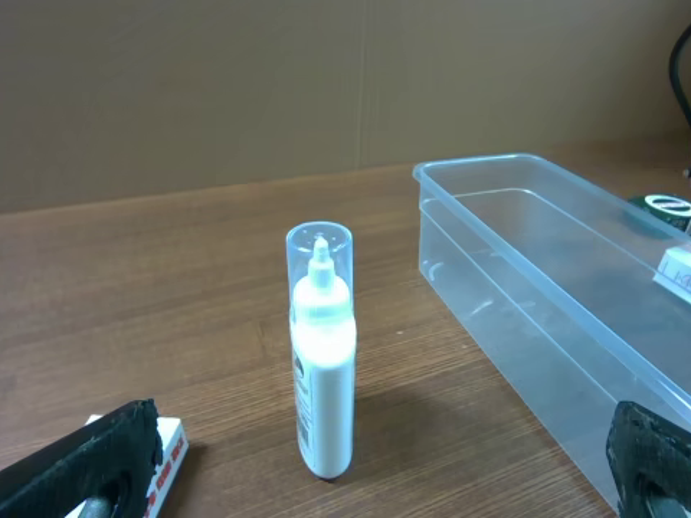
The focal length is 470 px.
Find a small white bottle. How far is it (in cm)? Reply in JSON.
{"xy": [320, 243], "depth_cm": 20.5}
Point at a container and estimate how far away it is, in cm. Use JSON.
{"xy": [598, 328], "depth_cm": 22.8}
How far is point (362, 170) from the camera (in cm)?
64.4
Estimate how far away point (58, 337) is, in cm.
34.4
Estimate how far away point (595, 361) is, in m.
0.244
